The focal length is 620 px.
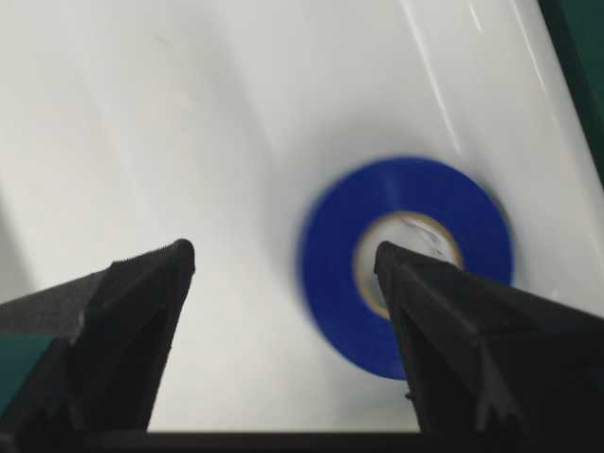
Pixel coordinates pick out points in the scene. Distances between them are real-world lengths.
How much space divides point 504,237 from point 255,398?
10.4 cm

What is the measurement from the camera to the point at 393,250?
0.466ft

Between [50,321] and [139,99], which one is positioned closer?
[50,321]

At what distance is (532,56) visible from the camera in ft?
0.734

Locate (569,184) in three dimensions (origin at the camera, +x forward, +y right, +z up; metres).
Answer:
(0.226, 0.098, 0.015)

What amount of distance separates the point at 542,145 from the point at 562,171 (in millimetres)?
12

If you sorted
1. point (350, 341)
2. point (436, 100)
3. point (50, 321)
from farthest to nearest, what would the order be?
point (436, 100), point (350, 341), point (50, 321)

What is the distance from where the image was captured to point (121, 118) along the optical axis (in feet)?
0.697

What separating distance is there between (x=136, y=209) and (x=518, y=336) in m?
0.154

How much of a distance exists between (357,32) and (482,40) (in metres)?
0.045

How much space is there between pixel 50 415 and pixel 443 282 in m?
0.071

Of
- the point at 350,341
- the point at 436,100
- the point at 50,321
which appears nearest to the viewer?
the point at 50,321

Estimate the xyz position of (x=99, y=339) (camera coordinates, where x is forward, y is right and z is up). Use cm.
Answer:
(9.4, -3.1, -1.7)

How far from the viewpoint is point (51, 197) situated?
209mm

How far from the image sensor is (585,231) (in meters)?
0.227

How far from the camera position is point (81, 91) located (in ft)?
0.691

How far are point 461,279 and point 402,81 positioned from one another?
12.4cm

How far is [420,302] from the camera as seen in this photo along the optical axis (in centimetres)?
12.0

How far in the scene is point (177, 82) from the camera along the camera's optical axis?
215 mm

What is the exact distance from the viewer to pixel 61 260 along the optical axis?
0.687 ft

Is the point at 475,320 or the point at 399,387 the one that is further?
the point at 399,387

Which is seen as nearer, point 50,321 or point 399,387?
point 50,321

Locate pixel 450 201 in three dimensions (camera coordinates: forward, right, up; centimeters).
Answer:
(20.9, 5.0, 0.8)
